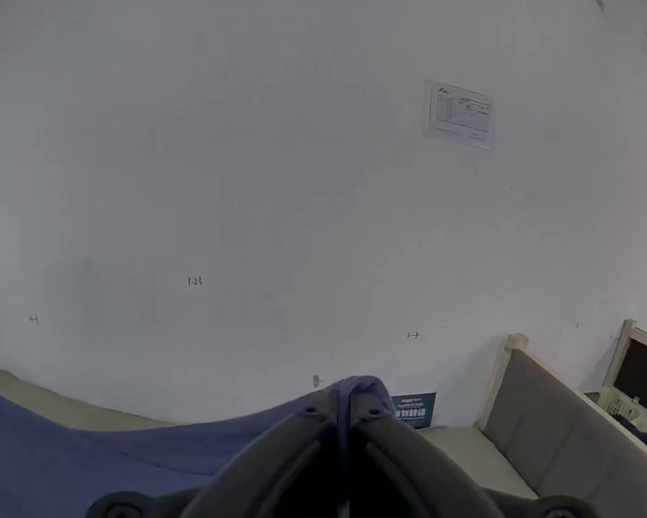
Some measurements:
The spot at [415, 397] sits 898 mm from the camera.
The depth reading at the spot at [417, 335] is 852 mm.
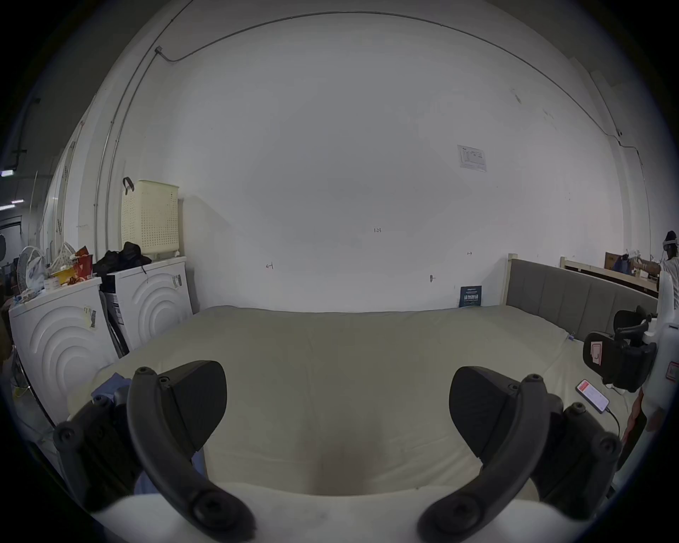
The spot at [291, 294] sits 1184 mm from the camera.
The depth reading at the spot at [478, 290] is 1132 mm.
